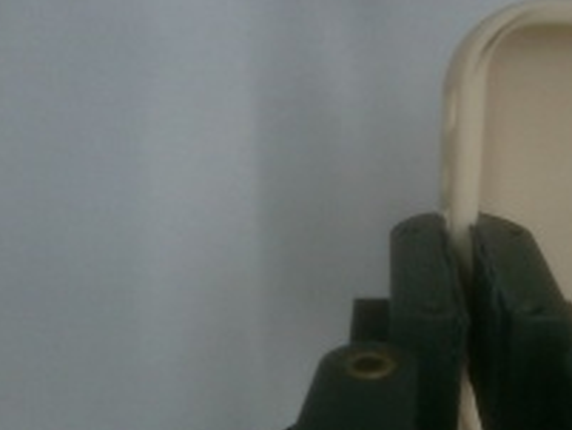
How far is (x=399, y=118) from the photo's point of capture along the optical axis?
0.201m

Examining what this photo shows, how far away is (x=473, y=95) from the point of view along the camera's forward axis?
0.083 metres

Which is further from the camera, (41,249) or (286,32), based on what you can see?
(286,32)

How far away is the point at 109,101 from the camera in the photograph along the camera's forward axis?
0.661ft

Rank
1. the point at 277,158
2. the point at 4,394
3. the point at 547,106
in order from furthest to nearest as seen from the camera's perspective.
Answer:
1. the point at 277,158
2. the point at 4,394
3. the point at 547,106

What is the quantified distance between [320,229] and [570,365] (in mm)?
131

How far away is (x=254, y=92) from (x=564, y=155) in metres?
0.126

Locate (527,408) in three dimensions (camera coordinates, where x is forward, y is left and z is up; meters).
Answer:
(0.065, -0.027, -0.022)

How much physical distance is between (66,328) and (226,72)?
0.295 feet

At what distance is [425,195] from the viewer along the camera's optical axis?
7.60 inches

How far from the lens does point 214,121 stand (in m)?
0.200

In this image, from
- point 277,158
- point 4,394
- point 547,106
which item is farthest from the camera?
point 277,158

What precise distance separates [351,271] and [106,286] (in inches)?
2.70

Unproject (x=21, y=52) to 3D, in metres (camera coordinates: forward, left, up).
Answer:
(0.206, 0.079, 0.050)

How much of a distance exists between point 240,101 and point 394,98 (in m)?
0.050

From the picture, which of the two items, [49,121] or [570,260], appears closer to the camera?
[570,260]

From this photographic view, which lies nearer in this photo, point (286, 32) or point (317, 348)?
point (317, 348)

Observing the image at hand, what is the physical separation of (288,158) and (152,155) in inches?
1.60

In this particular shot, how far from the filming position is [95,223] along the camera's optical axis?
0.189 metres

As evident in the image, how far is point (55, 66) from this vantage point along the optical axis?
0.205 metres

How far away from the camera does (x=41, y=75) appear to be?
0.204 m

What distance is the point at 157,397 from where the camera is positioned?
174 millimetres

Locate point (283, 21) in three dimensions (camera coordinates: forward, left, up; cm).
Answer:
(21.2, 0.0, 6.5)
